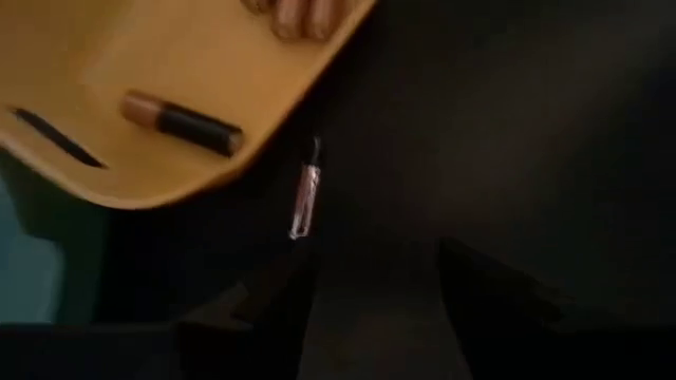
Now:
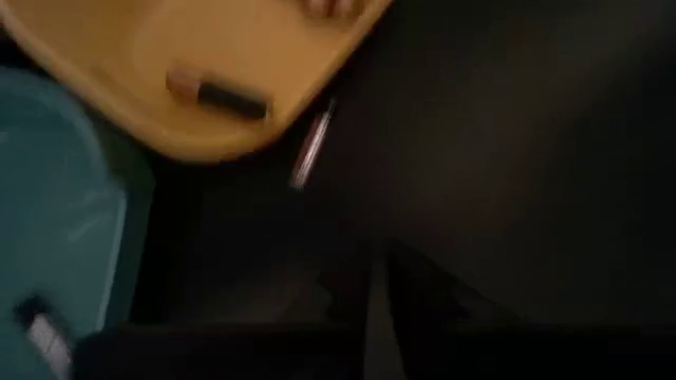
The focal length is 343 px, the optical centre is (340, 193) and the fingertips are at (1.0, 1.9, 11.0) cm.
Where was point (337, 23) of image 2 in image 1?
[314, 39]
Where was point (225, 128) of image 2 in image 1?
[184, 163]
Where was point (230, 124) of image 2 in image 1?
[191, 158]
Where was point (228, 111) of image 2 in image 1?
[189, 142]
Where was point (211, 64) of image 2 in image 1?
[175, 93]
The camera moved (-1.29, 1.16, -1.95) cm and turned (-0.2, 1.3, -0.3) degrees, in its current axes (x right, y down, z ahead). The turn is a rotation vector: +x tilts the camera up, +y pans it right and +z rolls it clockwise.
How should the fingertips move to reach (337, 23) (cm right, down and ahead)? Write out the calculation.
Same point in image 1: (314, 39)
Lens distortion: small
Corrected for the turn = (314, 39) rotated by (0.2, -1.3, 0.3) degrees = (307, 37)
Disparity in x = 307 - 337 = -30 px
Pixels from centre = 307 - 340 = -33 px
Depth = (focal length × move right - pixels from centre × move ahead) / disparity = (343 × (-1.29) - (-33) × (-1.95)) / (-30) = (-442.47 - 64.35) / (-30) = -506.82 / (-30) = 16.9 cm
Right of the camera = (x - centre x) × depth / focal length = (337 - 340) × 16.9 / 343 = -0.1 cm
Down from the camera = (y - centre y) × depth / focal length = (23 - 193) × 16.9 / 343 = -8.4 cm
Offset = (right, down, depth) - fingertips = (-0.1, -8.4, 16.9) - (1.0, 1.9, 11.0) = (-1.1, -10.3, 5.9) cm
If I closed now, would that point be between the fingertips? no
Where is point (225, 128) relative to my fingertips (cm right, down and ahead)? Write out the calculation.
Same point in image 1: (184, 163)
Lens distortion: small
Corrected for the turn = (184, 163) rotated by (0.2, -1.3, 0.3) degrees = (175, 161)
Disparity in x = 175 - 225 = -50 px
Pixels from centre = 175 - 340 = -165 px
Depth = (focal length × move right - pixels from centre × move ahead) / disparity = (343 × (-1.29) - (-165) × (-1.95)) / (-50) = (-442.47 - 321.75) / (-50) = -764.22 / (-50) = 15.3 cm
Right of the camera = (x - centre x) × depth / focal length = (225 - 340) × 15.3 / 343 = -5.1 cm
Down from the camera = (y - centre y) × depth / focal length = (128 - 193) × 15.3 / 343 = -2.9 cm
Offset = (right, down, depth) - fingertips = (-5.1, -2.9, 15.3) - (1.0, 1.9, 11.0) = (-6.1, -4.8, 4.3) cm
If I closed now, would that point be between the fingertips? no
